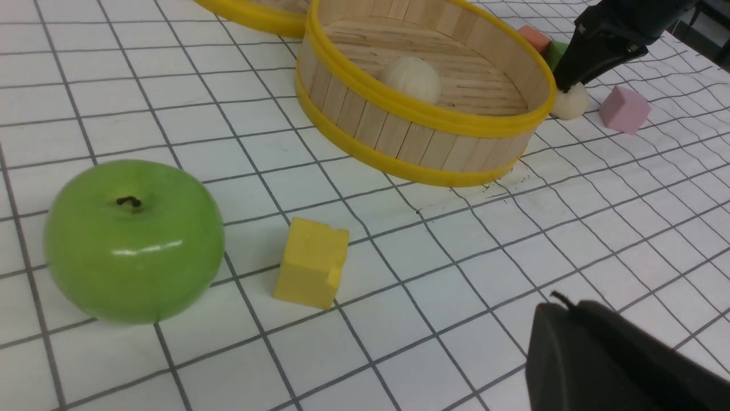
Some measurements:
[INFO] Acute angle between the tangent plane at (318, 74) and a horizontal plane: 87 deg
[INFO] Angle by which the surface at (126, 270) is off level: 57 deg
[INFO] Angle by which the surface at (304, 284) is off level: 89 deg
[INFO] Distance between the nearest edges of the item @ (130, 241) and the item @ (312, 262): 3.4 cm
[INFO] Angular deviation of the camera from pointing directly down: 47 deg
